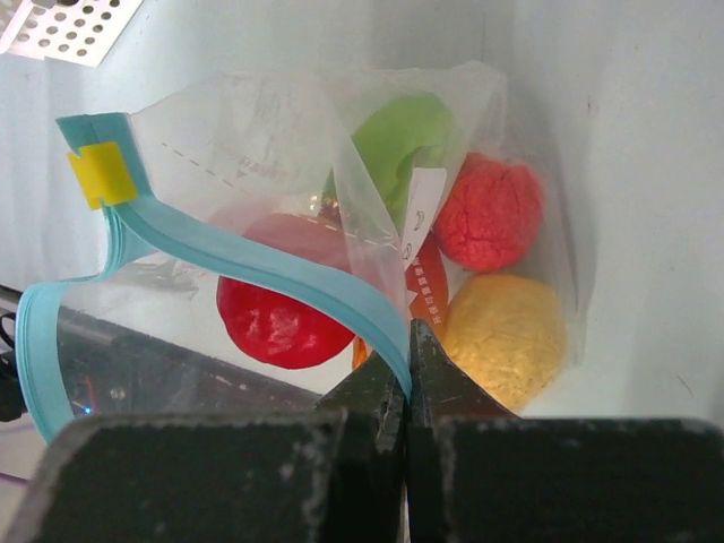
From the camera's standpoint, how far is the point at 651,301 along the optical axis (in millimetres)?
266

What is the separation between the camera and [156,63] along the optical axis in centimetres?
44.7

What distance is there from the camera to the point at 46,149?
544mm

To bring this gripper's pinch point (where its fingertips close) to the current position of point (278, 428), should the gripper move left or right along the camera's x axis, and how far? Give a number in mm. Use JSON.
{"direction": "left", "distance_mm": 21}

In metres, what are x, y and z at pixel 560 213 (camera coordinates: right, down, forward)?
(0.122, -0.036, 0.287)

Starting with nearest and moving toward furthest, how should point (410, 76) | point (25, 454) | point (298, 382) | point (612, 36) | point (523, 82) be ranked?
point (612, 36) < point (523, 82) < point (410, 76) < point (298, 382) < point (25, 454)

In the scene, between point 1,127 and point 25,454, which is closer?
point 1,127

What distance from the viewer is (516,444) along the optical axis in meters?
0.032

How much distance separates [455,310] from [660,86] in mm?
168

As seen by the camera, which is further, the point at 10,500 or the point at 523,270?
the point at 10,500

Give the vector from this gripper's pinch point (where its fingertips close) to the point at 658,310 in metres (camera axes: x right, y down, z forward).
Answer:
(0.157, 0.005, 0.115)

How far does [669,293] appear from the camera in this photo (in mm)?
260

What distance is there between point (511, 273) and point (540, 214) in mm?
42

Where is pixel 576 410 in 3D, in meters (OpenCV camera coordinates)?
(0.137, 0.088, 0.296)

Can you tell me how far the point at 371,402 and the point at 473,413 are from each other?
0.018 m

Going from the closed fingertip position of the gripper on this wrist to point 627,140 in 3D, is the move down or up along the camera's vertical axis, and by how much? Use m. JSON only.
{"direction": "up", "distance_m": 0.093}

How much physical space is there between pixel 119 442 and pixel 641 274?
293mm

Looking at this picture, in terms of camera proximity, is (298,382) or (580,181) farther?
(298,382)

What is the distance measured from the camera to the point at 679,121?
0.249 metres

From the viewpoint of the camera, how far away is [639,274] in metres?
0.267

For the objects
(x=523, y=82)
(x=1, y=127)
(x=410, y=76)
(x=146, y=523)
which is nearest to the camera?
(x=146, y=523)

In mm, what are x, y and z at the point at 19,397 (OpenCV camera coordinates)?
(-313, 116, 478)

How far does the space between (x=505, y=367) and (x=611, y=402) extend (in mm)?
88

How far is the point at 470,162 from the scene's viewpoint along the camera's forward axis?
28.3 centimetres

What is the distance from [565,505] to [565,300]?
0.933ft

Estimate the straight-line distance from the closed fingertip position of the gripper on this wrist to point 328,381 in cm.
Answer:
25.8

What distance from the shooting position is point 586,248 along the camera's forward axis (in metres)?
0.281
